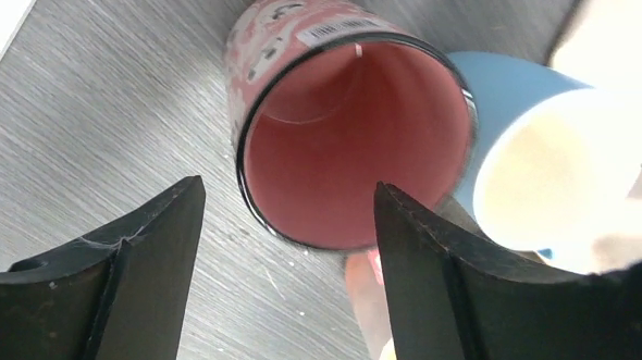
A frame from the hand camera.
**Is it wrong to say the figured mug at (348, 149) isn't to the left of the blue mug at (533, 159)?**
yes

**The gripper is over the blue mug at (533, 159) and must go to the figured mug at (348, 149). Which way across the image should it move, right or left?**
left

